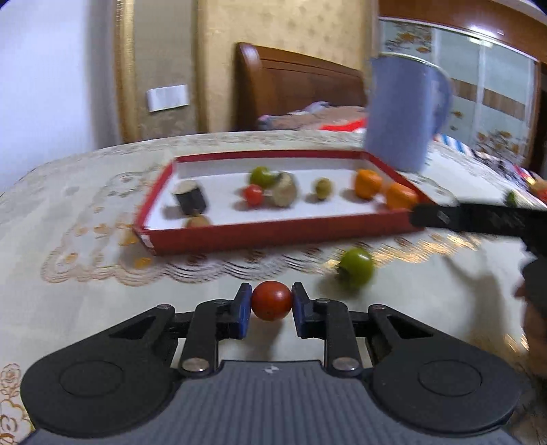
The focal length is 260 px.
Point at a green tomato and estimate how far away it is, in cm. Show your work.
Location: (356, 266)
Edges: (346, 284), (367, 251)
Apparent span = √((367 − 346)² + (284 − 251)²) = 39 px
Real span ≈ 3.0 cm
Distance from the camera = focal length × real span / apparent span = 260 × 3.0 / 39 = 20.0 cm
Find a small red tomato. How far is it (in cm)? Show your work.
Location: (270, 299)
Edges: (271, 280), (271, 320)
Apparent span = 320 − 280 = 40 px
Real span ≈ 2.2 cm
Distance from the camera = focal length × real span / apparent span = 260 × 2.2 / 40 = 14.3 cm
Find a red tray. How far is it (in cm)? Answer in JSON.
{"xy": [238, 226], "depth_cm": 21.6}
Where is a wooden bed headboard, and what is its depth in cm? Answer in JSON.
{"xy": [276, 82], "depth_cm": 125.8}
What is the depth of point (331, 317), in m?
0.090
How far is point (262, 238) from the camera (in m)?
0.231
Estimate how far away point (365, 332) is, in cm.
9.5
